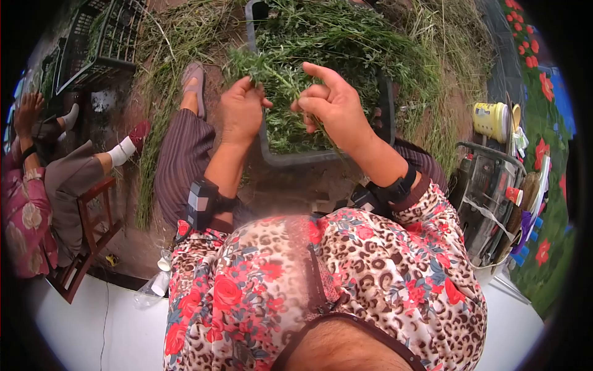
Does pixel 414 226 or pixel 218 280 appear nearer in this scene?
pixel 218 280

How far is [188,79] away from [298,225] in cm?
60.9

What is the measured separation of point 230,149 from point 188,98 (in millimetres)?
416

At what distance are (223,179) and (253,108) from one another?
0.364 ft

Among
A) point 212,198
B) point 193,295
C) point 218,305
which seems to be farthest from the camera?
point 212,198

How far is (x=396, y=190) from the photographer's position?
0.802ft

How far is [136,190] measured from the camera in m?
0.657

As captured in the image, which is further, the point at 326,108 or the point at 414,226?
the point at 414,226

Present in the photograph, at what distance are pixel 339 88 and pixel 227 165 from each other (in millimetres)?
185

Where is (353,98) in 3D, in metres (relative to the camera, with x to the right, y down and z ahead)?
(0.079, -0.102, 0.213)

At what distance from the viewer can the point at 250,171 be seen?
2.376ft

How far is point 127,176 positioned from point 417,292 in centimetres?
101.3

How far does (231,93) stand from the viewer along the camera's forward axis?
24.4 cm

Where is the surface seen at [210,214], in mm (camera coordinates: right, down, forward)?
(-115, 49, 254)

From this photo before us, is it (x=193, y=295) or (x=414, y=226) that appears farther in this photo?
(x=414, y=226)

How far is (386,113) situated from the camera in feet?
1.516

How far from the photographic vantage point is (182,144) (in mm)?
381

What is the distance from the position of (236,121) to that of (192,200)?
0.122 m

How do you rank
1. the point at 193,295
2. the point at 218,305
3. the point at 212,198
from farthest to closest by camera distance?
1. the point at 212,198
2. the point at 193,295
3. the point at 218,305

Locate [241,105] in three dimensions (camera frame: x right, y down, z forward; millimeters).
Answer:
(-69, -106, 246)

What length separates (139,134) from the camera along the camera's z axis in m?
0.546

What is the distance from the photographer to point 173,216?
0.942 ft

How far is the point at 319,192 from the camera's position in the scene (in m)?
0.775
